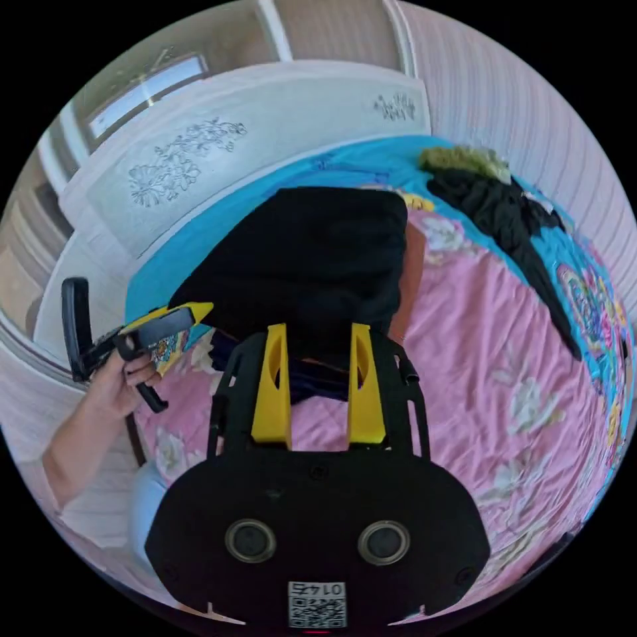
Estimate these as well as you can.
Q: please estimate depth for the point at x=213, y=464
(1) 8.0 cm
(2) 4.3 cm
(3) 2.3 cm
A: 2
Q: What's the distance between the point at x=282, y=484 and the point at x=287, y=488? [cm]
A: 0.2 cm
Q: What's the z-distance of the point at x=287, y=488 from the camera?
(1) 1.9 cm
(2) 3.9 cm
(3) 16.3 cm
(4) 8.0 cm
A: 2
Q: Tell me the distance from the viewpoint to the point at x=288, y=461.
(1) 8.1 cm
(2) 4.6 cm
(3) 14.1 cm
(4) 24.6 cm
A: 2
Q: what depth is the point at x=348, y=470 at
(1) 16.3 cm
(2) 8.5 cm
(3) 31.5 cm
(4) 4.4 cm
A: 4
